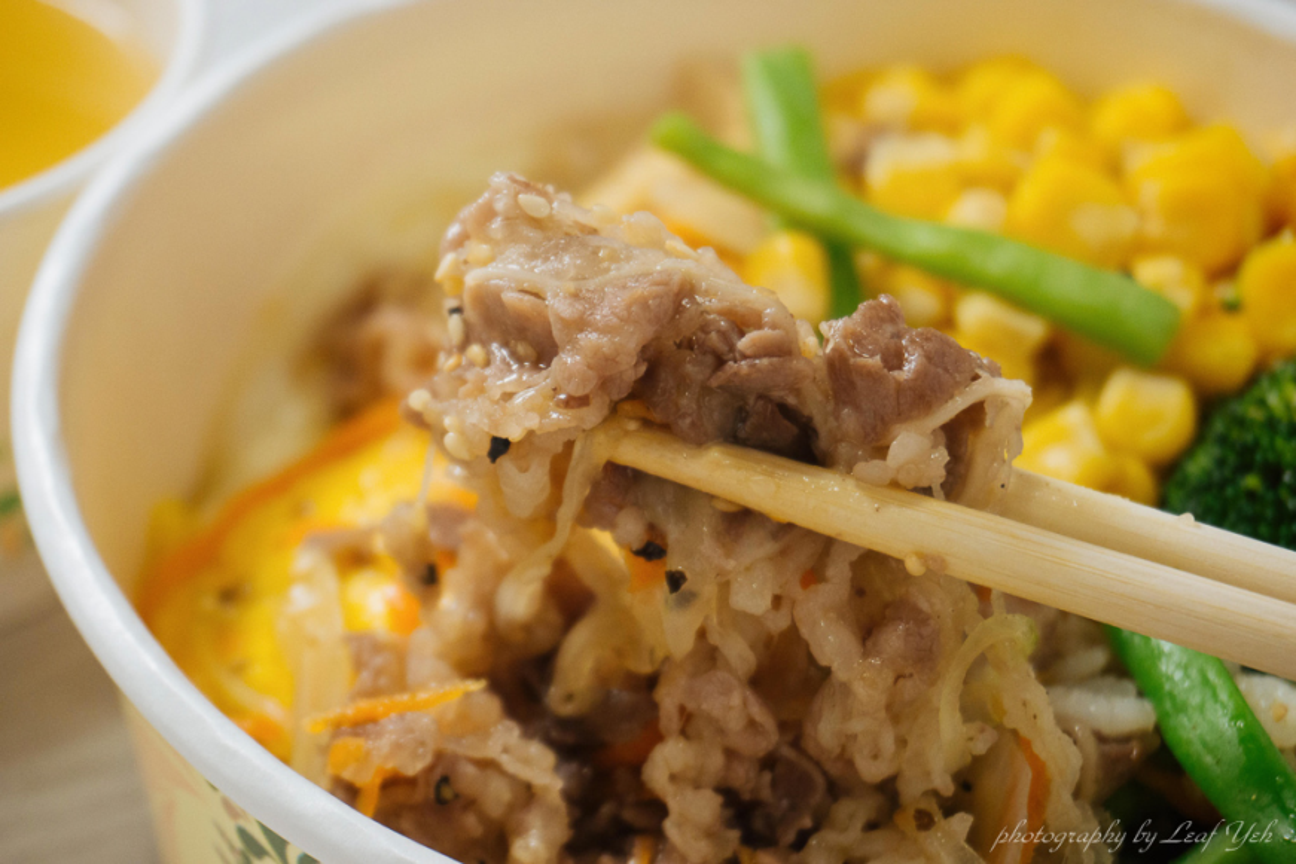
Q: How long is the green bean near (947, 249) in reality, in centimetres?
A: 4.9 centimetres.
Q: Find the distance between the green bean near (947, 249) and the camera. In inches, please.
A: 5.3 inches.
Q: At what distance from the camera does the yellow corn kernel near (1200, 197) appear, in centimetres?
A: 13.3 centimetres.
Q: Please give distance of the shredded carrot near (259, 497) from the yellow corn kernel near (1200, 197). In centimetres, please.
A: 8.6 centimetres.
